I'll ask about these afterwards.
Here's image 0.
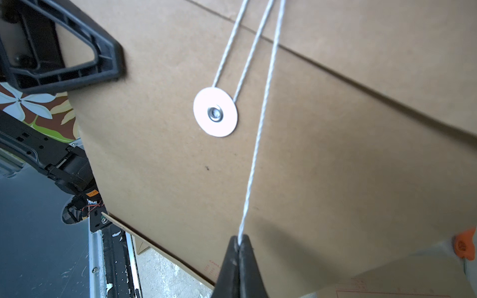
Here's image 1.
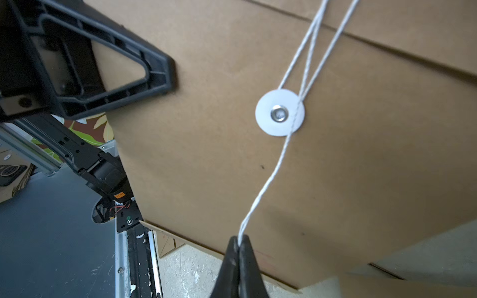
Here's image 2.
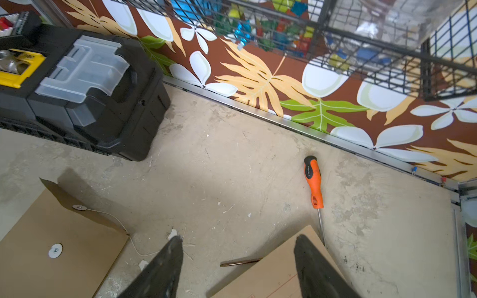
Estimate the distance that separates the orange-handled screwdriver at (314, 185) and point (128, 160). ~43.0 centimetres
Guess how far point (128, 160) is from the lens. ~39.6 centimetres
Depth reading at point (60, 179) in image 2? ~39.7 centimetres
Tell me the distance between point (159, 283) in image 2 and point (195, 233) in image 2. ~31.5 centimetres
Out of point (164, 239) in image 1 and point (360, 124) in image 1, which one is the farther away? Point (164, 239) in image 1
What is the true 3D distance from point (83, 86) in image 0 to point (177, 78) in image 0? ~8.0 centimetres
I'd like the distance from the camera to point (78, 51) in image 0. ~10.4 centimetres
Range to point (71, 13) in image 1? ~7.8 centimetres
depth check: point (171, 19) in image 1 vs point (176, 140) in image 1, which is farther Point (176, 140) in image 1
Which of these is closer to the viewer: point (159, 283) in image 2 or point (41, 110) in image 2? Point (159, 283) in image 2
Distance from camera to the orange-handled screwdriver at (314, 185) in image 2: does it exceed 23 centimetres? Yes
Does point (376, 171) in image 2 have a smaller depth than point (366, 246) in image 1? No
